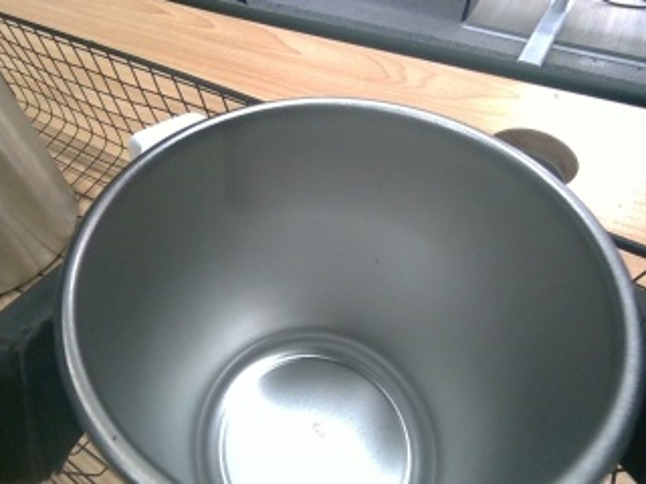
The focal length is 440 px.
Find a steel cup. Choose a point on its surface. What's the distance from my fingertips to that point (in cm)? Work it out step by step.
Where the fingertips would meet: at (316, 267), depth ≈ 11.2 cm
Steel cup: at (340, 251), depth ≈ 10.4 cm
Ahead = object depth - fingertip depth = 10.4 - 11.2 = -0.8 cm
Right of the fingertips ≈ 0.5 cm
Down from the fingertips ≈ -0.4 cm
Total distance = √(ahead² + right² + down²) = √((-0.8)² + 0.5² + (-0.4)²) = 1.0 cm
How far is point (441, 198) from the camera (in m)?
0.091
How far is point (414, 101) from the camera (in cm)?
28.8
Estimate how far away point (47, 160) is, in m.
0.217
